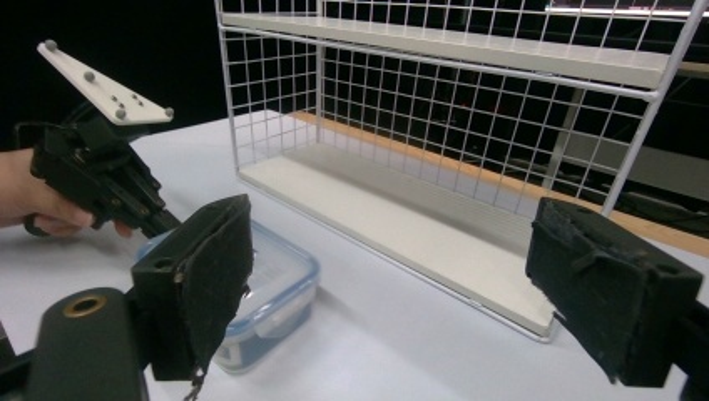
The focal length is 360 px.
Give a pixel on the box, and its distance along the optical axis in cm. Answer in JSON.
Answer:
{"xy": [273, 279], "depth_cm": 24.9}

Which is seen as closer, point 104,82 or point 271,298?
point 271,298

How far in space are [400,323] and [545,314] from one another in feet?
0.375

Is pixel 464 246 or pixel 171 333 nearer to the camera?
pixel 171 333

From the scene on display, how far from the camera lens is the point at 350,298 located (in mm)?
307

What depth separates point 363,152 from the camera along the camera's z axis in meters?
0.541

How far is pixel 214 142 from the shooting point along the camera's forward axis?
23.67 inches

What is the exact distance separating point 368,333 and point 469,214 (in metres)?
0.199

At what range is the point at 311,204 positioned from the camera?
41.6cm

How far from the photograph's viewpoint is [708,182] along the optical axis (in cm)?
133.8

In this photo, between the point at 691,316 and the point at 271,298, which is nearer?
the point at 691,316

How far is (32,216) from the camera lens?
311 mm

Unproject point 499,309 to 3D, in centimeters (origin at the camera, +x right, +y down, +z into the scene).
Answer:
(11.8, 8.9, 29.3)

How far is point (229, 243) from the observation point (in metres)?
0.082

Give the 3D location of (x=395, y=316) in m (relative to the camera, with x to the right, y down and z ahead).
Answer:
(0.034, 0.094, 0.293)

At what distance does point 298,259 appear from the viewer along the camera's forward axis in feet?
0.891

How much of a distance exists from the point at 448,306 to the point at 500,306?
4.1cm

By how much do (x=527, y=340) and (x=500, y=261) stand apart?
7.9 cm
